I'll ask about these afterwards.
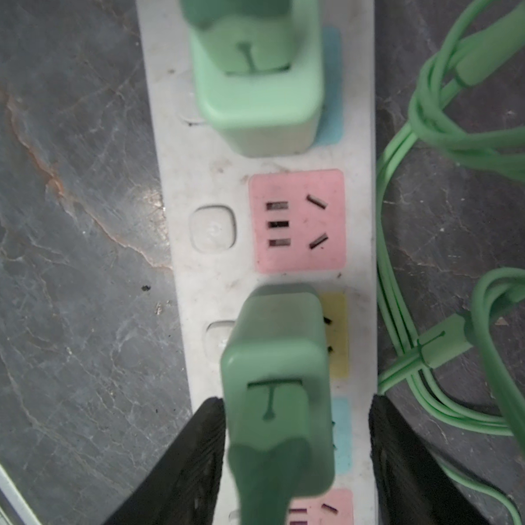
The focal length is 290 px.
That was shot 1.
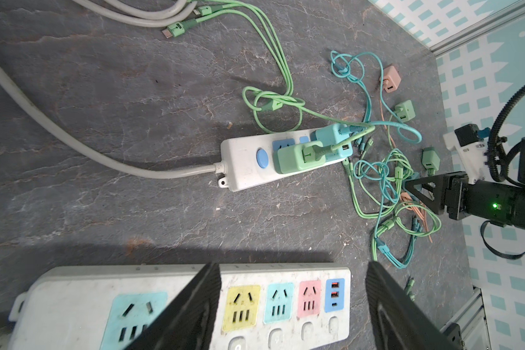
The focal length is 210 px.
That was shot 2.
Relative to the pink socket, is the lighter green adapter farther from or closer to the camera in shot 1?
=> closer
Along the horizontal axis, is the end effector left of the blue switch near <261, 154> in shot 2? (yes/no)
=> no
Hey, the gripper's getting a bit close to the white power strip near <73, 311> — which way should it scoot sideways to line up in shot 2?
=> left
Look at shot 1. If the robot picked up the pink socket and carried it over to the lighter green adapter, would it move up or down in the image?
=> up
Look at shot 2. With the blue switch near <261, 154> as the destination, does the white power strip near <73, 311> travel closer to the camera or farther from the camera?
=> farther
